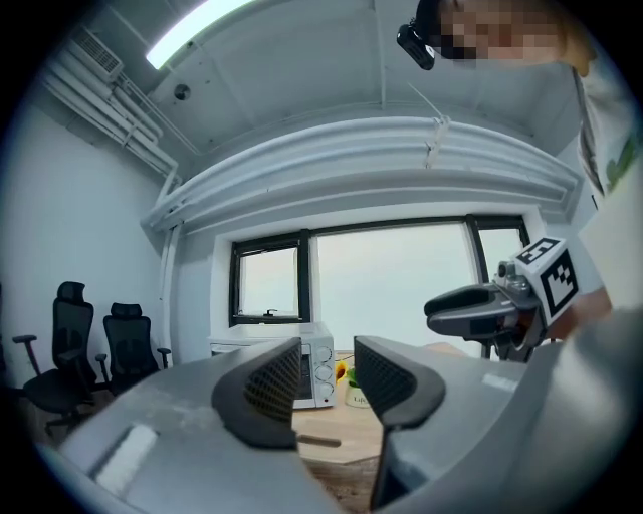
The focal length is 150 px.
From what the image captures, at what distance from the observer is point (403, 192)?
40.56 inches

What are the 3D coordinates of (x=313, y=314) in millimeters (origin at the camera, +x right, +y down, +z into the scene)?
(-99, 500, 1350)

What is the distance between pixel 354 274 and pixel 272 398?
4.340 feet

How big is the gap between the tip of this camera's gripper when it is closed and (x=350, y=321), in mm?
1298

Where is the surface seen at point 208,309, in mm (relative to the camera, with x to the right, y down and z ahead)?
(-1202, 509, 1305)

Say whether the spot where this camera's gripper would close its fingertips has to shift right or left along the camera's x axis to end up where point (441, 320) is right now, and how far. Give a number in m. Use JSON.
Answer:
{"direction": "right", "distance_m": 0.121}

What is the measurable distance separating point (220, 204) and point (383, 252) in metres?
1.57

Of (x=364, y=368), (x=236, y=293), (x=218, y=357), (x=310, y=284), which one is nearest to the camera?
(x=218, y=357)

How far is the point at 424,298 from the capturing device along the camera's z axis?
1166 millimetres

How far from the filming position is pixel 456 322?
12.5 centimetres

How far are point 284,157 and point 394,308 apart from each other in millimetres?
1430

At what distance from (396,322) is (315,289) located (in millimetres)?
783

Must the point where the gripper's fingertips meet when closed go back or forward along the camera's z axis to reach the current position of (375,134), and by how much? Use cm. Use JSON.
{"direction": "forward", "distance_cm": 57.7}

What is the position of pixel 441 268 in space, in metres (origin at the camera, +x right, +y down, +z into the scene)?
(1.055, 0.071, 1.173)

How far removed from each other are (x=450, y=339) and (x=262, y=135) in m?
2.89

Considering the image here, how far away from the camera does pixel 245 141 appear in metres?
1.46

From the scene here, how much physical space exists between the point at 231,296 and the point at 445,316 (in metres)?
1.91

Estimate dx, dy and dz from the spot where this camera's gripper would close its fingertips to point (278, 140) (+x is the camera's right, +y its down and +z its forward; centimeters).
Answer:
(-28.7, -78.8, 64.8)

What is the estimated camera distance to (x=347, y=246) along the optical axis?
4.664 ft

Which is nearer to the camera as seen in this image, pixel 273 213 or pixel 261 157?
pixel 261 157

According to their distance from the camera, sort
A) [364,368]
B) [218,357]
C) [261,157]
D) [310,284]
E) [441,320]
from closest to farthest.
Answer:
1. [218,357]
2. [364,368]
3. [441,320]
4. [261,157]
5. [310,284]

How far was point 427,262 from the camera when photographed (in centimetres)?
121.5

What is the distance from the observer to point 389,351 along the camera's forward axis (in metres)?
0.08

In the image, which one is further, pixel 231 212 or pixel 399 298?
pixel 231 212

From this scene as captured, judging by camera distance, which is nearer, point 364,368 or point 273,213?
point 364,368

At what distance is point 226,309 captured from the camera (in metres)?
1.51

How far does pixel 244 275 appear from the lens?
166.5 centimetres
